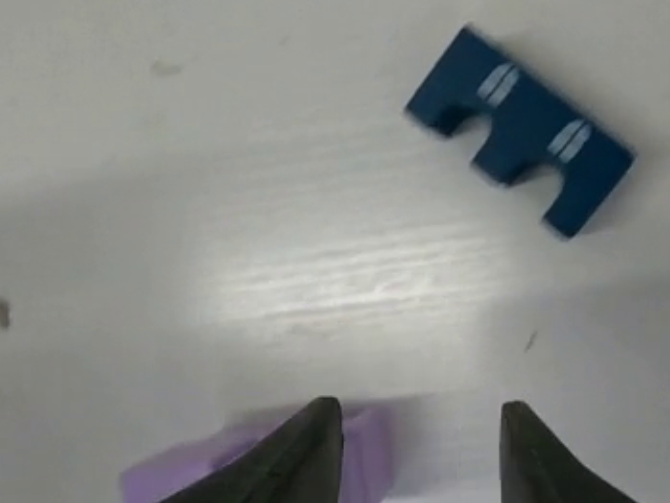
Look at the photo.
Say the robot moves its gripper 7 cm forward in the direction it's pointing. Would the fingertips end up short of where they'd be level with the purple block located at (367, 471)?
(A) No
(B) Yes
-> (A)
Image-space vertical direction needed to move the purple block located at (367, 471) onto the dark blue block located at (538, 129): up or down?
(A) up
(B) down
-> (A)
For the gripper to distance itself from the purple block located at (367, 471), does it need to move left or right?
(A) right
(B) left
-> (A)
